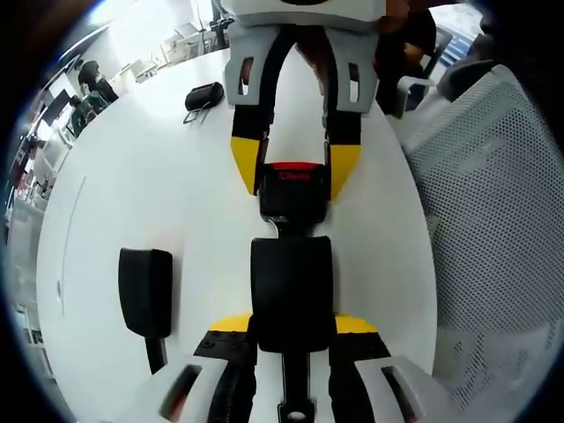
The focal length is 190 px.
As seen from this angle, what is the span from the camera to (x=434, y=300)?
0.382 feet

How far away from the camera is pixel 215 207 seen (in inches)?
5.96

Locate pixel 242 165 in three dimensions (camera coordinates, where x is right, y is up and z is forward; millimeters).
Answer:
(-34, 42, 124)

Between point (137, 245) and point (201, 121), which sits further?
point (201, 121)

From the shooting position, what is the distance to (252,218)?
0.15 metres

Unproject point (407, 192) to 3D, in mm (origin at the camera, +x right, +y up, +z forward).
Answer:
(111, 31, 150)

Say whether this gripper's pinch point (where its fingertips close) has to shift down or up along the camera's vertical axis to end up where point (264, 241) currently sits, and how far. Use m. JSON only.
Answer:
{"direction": "up", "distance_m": 0.048}

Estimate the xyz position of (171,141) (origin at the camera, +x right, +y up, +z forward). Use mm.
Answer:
(-154, 108, 187)

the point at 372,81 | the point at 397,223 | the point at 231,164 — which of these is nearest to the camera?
the point at 372,81

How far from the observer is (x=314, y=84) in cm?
21.3

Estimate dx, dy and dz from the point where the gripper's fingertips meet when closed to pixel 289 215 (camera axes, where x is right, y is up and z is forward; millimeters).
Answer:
(-4, 65, 11)

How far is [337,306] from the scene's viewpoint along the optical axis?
0.12 meters

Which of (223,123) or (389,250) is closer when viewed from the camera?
(389,250)

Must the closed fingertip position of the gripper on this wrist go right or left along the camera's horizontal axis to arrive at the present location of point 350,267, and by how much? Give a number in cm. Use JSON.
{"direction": "right", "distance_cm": 4.1}

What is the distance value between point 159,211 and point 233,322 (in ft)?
0.46

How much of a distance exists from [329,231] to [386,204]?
5.9cm

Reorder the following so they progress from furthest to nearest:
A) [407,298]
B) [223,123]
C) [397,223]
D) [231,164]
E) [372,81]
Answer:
[223,123] → [231,164] → [397,223] → [407,298] → [372,81]

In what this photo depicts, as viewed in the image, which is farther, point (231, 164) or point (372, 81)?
point (231, 164)

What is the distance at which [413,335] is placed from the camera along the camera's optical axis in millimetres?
109

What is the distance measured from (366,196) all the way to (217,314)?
155mm

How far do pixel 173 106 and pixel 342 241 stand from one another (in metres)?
0.33

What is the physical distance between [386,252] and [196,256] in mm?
154

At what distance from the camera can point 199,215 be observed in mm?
150

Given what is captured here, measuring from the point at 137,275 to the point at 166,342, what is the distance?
2.57 inches

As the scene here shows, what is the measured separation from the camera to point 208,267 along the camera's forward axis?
0.442 ft

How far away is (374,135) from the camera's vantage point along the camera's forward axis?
0.17 meters

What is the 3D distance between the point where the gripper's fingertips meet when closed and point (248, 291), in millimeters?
38
